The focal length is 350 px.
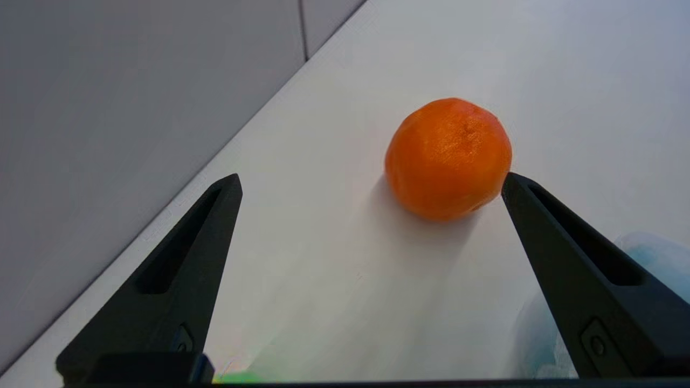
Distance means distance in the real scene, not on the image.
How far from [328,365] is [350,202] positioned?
0.109 metres

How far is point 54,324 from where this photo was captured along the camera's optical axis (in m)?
0.219

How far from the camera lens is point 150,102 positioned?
0.197m

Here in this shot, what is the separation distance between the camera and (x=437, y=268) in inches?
9.31

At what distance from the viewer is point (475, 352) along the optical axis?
21.4 cm

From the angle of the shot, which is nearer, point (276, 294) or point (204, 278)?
point (204, 278)

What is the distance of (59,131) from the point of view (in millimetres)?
162

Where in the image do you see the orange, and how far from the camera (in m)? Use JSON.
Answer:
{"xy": [448, 158], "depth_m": 0.191}

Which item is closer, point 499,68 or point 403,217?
point 403,217

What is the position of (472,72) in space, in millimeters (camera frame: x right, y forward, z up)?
(110, 311, 113)

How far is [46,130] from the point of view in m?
0.156

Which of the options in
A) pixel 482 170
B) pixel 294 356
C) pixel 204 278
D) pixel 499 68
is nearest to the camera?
pixel 204 278

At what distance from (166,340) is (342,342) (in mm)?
164

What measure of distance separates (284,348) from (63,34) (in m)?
0.193

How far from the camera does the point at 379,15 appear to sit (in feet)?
1.128

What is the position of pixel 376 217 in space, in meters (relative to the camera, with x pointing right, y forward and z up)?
(0.019, 0.252, -0.014)

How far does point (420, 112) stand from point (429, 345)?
0.144 meters

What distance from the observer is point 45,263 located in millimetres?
193
